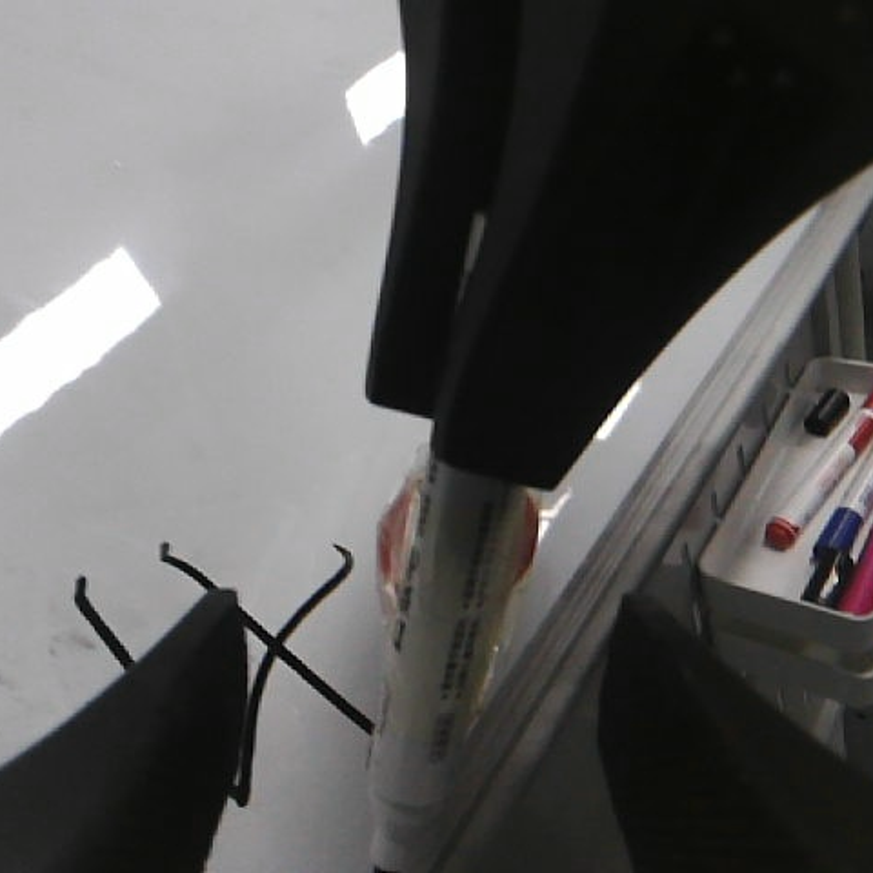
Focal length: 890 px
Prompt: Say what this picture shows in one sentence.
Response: A black gripper holds a white marker against a whiteboard with black lines drawn on it, beside a tray of pens.

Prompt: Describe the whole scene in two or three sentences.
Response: A dark gripper is holding a white marker in front of a glossy whiteboard that has a few black strokes on it and bright light reflections. The board's edge runs diagonally along the right side. Beyond it is a white tray holding red, blue and pink pens and a small black object.

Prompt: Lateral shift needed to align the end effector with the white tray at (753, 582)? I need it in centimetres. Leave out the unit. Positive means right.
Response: 17.4

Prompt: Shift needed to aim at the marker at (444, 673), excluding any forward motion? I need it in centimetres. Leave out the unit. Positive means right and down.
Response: (0.4, 1.9)

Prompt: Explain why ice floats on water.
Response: Ice floats because it is less dense than liquid water.

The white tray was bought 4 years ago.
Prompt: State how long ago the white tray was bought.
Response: 4 years ago

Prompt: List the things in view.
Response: Whiteboard, black gripper, markers, white tray, black drawn lines

